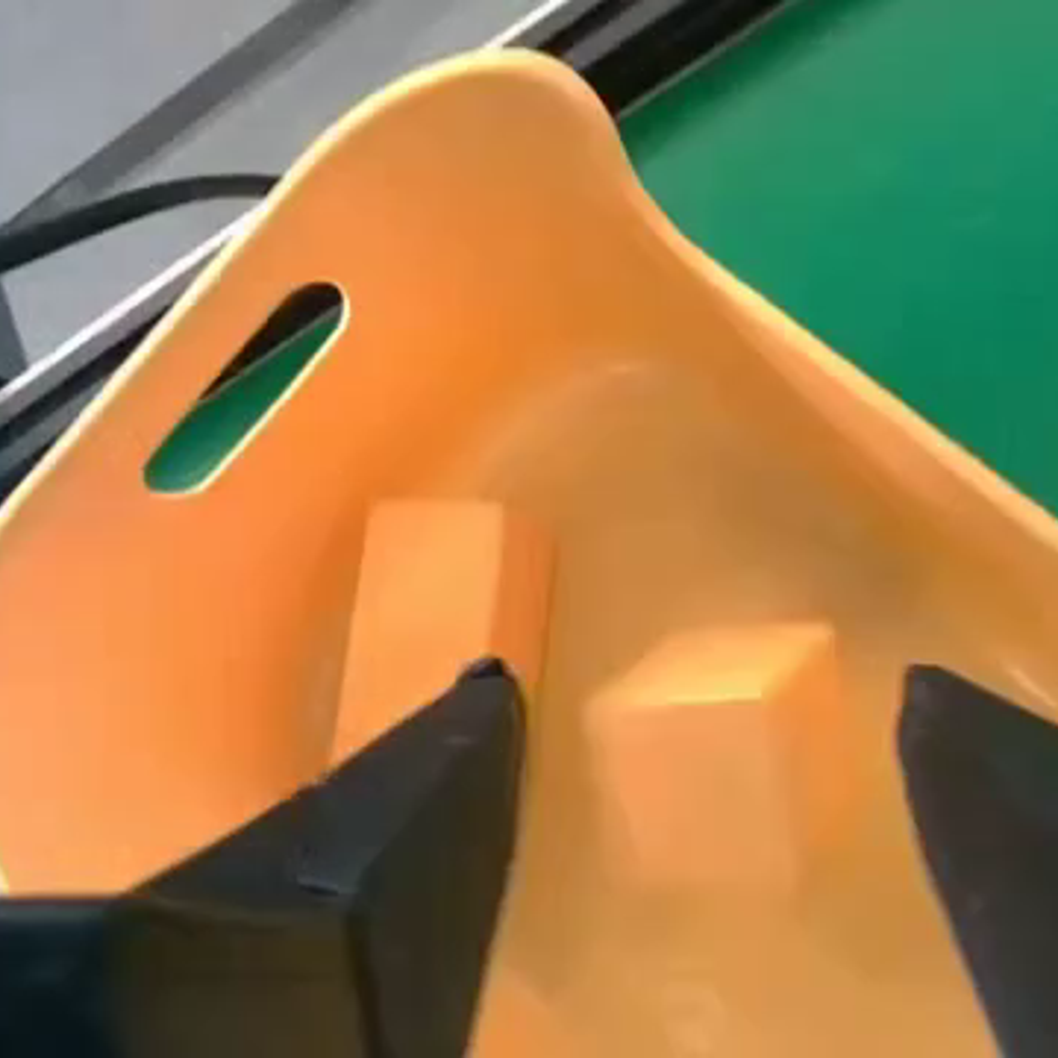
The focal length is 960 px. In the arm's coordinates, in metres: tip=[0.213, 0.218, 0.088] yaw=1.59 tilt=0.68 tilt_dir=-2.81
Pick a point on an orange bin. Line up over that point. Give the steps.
Orange bin: at (536, 177)
Where the gripper would land: (785, 755)
Error right in the image ≈ -0.028 m
Error up in the image ≈ 0.087 m
Image right, in the arm's axes = (cos(yaw), sin(yaw)) = (cos(1.59), sin(1.59)) = (-0.019, 1.000)
Image up, in the arm's axes = (-sin(yaw), cos(yaw)) = (-1.000, -0.019)
Move = error right * image right + error up * image up = -0.028 * (-0.019, 1.000) + 0.087 * (-1.000, -0.019) = (-0.086, -0.030) m
New position = tip + move = (0.213, 0.218) + (-0.086, -0.030) = (0.127, 0.188) m
Length of the move = sqrt((-0.086)^2 + (-0.030)^2) = 0.091 m
Lined up to begin with (within 0.02 m)? 0.091 >= 0.02, so no
